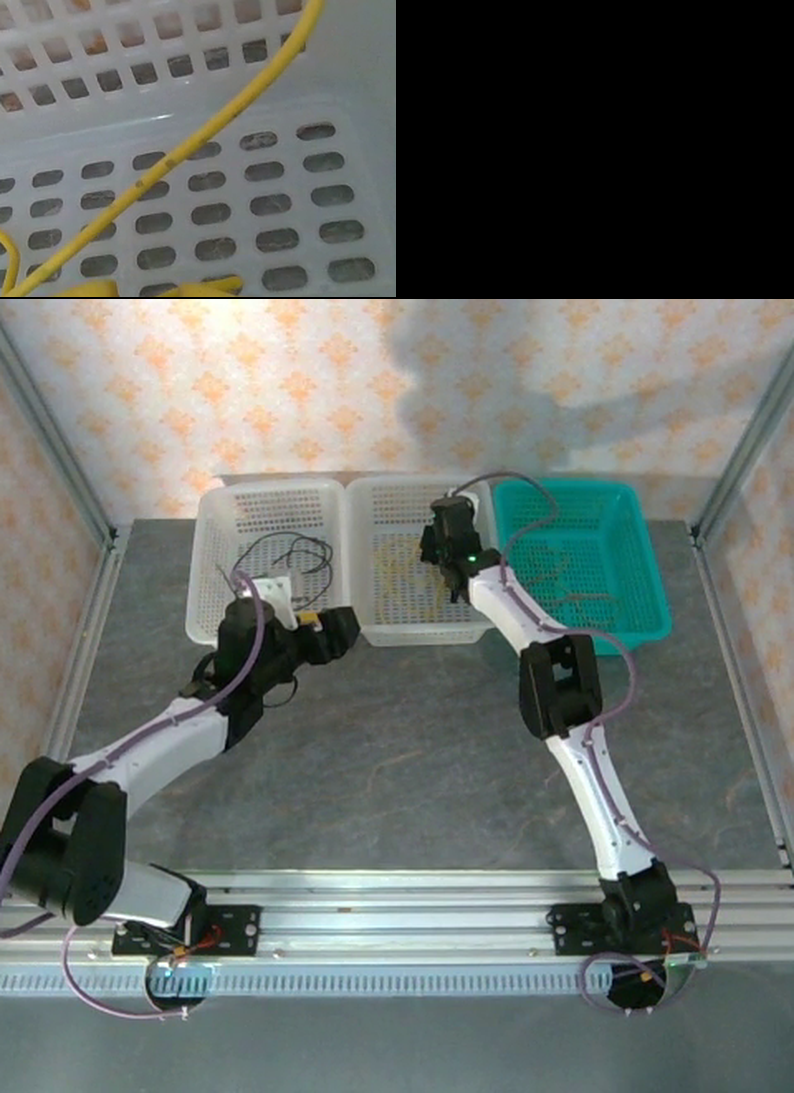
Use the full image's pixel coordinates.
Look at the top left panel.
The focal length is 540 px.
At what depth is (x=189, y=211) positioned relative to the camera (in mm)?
143

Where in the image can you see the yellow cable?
(169, 157)

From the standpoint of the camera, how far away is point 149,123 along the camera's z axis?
0.15 metres

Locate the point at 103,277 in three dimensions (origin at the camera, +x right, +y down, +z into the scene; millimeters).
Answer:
(-25, 33, 140)

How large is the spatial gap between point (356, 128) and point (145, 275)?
0.07m

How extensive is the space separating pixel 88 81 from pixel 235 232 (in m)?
0.06

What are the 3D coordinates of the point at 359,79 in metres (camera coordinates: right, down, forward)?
(0.042, -0.018, 0.142)

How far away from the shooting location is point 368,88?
0.14 m

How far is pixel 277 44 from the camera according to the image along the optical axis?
146 millimetres

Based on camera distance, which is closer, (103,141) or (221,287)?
(221,287)

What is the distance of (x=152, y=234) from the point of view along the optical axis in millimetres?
142

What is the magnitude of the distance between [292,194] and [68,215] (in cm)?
6.1

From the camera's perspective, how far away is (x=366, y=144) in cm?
14.1

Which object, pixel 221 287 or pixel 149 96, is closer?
pixel 221 287

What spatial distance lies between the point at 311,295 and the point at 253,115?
0.05 meters

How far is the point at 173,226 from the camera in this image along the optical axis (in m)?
0.14

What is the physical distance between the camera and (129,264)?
0.14 m
